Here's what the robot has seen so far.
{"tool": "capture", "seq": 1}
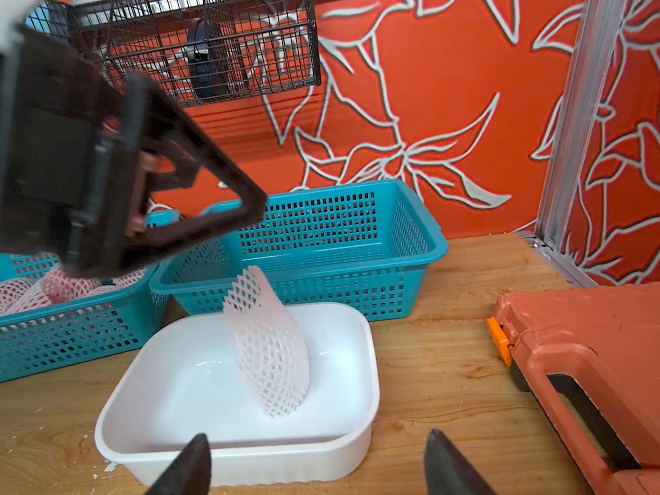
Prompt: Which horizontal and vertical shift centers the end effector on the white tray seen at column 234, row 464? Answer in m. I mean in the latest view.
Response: 0.067 m to the left; 0.150 m down

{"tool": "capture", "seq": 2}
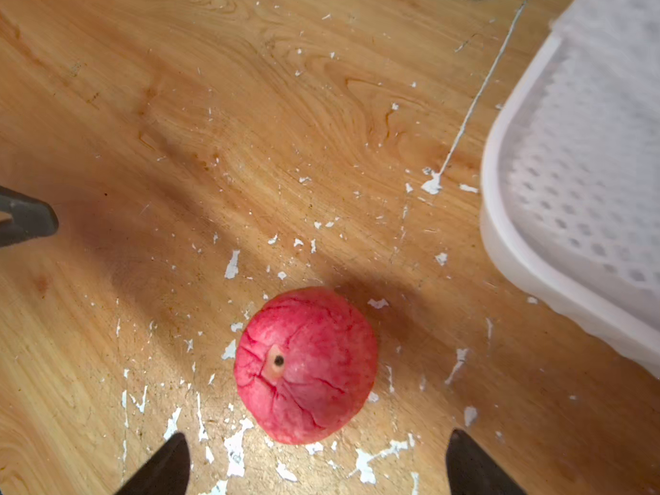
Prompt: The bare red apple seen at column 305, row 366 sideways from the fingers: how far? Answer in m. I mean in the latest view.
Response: 0.007 m to the left

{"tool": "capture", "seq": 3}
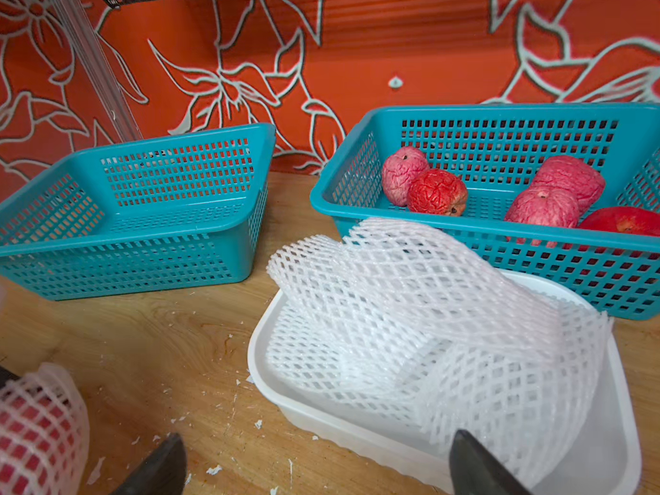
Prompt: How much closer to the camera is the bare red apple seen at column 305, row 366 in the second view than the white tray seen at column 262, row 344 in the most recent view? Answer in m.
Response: 0.121 m

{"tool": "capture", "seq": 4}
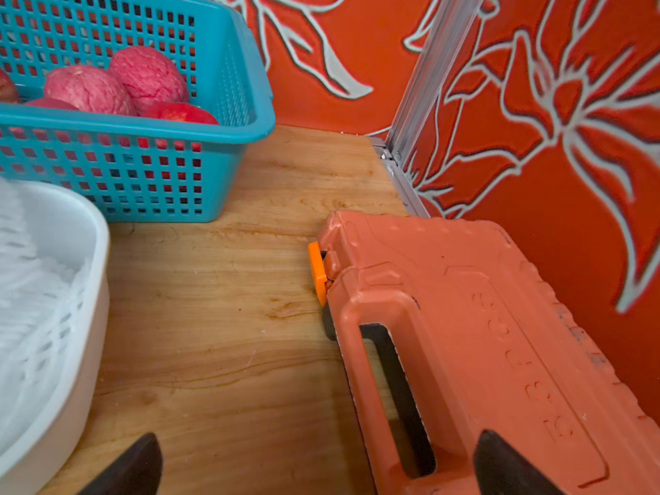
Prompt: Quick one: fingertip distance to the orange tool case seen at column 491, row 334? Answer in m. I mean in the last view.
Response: ~0.172 m

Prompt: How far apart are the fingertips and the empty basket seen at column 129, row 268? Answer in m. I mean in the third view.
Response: ~0.365 m

